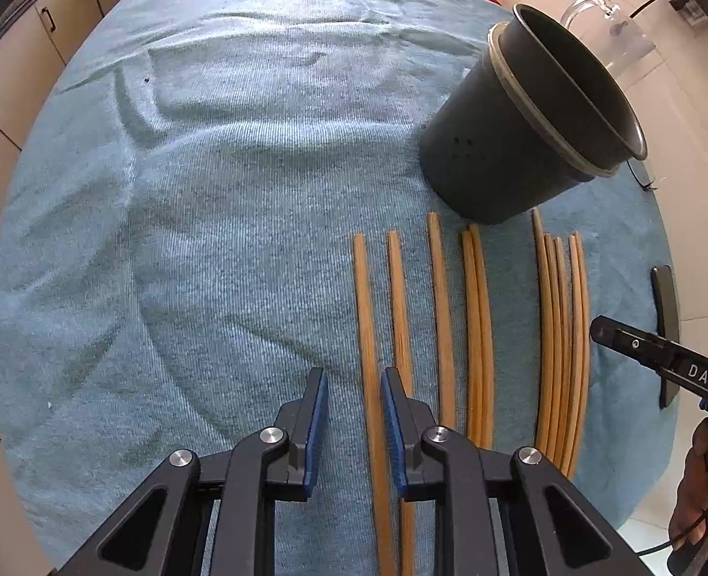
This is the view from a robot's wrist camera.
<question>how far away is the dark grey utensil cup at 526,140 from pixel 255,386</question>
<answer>5.8 in</answer>
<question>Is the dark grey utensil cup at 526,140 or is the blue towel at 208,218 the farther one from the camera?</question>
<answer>the blue towel</answer>
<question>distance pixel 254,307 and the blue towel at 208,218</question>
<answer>1.9 in</answer>
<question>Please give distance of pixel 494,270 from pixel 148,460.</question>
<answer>8.1 in</answer>
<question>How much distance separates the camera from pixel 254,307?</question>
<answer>4.9 in</answer>
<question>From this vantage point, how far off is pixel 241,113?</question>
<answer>5.5 in</answer>
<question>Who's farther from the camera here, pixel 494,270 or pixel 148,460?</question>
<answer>pixel 494,270</answer>
